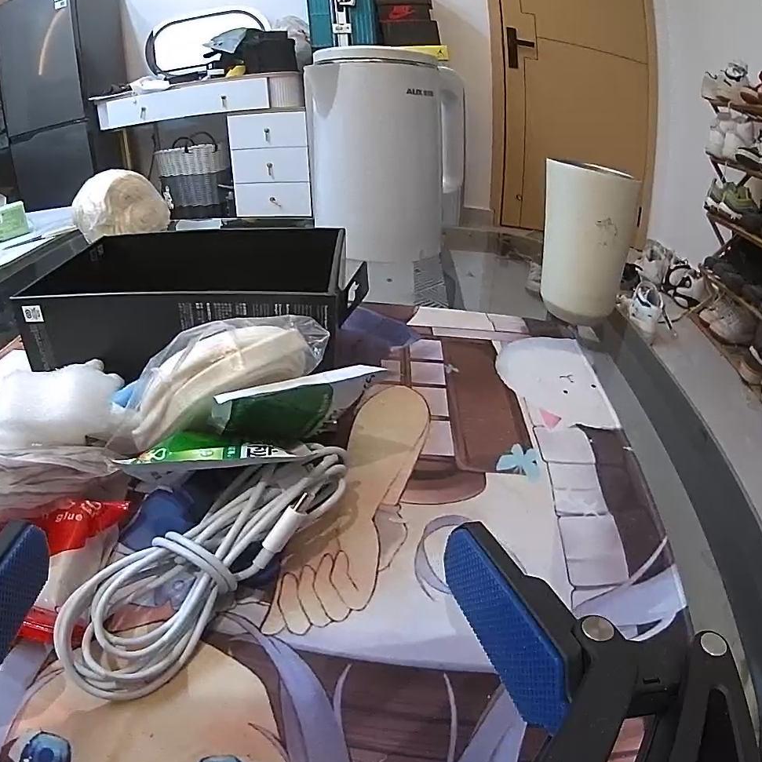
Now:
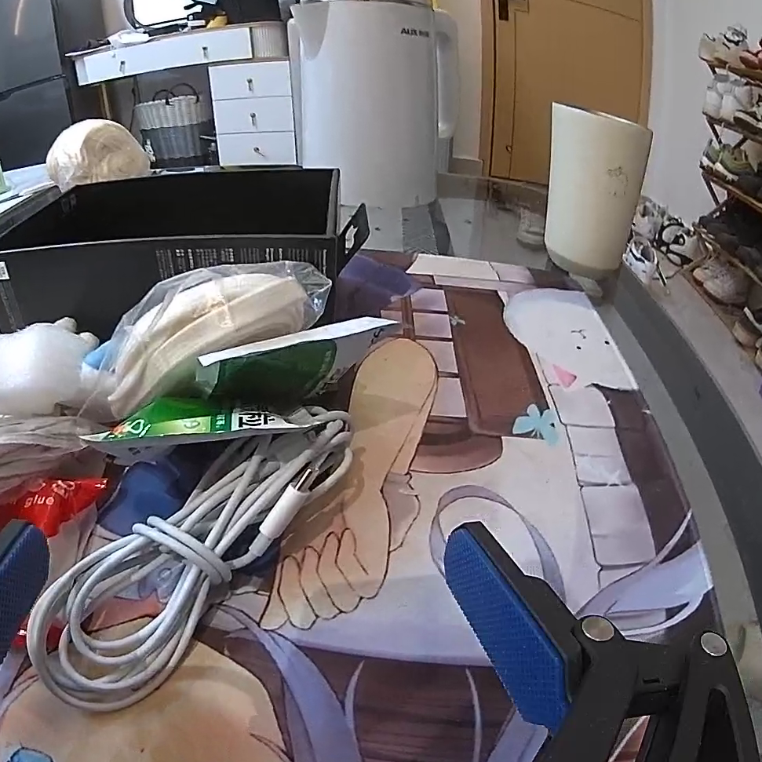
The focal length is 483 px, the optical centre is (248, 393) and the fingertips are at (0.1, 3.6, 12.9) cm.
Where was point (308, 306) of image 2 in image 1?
[309, 354]
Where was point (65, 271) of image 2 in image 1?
[97, 318]
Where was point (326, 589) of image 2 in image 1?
[320, 601]
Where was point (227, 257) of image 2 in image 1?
[240, 310]
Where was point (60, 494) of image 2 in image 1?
[87, 512]
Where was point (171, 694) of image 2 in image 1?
[179, 687]
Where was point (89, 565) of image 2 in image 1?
[110, 573]
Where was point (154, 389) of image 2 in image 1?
[175, 424]
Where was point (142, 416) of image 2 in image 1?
[164, 446]
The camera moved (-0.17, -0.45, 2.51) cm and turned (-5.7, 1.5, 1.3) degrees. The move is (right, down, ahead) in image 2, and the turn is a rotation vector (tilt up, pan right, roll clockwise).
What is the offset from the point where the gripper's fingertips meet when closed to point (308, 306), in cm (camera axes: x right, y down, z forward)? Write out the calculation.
Same point in image 1: (309, 354)
Lens distortion: small
Without the rotation = (309, 354) rotated by (5.7, -1.5, -1.3) degrees = (295, 304)
Disparity in x = 295 - 308 = -13 px
Pixels from centre = 295 - 248 = 47 px
Depth = (focal length * move right - pixels from centre * move ahead) / disparity = (483 * (-0.17) - 47 * 2.51) / (-13) = (-82.11 - 117.97) / (-13) = -200.08 / (-13) = 15.4 cm
Right of the camera = (x - centre x) * depth / focal length = (308 - 248) * 15.4 / 483 = 1.9 cm
Down from the camera = (y - centre y) * depth / focal length = (306 - 393) * 15.4 / 483 = -2.8 cm
From the fingertips = (right, down, depth) - fingertips = (1.9, -2.8, 15.4) - (0.1, 3.6, 12.9) = (1.8, -6.4, 2.5) cm
Would closing now pinch that exact spot? no
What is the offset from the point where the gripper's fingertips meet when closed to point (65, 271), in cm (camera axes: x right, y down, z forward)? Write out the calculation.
Same point in image 1: (97, 318)
Lens distortion: too large to triangulate
Depth ~ 20.3 cm
Right of the camera ~ -8.3 cm
Down from the camera ~ -5.5 cm
From the fingertips = (right, down, depth) - fingertips = (-8.3, -5.5, 20.3) - (0.1, 3.6, 12.9) = (-8.4, -9.1, 7.4) cm
Would closing now pinch that exact spot? no
